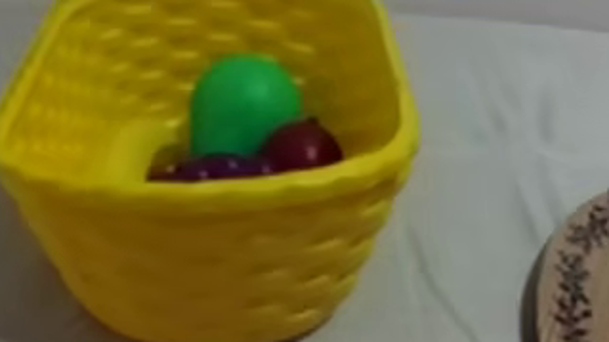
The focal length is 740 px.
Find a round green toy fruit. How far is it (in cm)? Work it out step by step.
Pixel: (245, 102)
Edge pixels: (191, 106), (300, 102)
Span in pixels = √((300 − 191)² + (106 − 102)²) = 109 px
Real span ≈ 6.3 cm
Depth = focal length × real span ÷ span in pixels = 740 × 6.3 ÷ 109 = 42.8 cm
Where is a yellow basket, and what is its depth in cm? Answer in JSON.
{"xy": [209, 266], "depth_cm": 29.2}
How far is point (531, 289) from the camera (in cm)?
37.2
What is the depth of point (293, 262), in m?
0.299
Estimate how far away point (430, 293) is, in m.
0.374
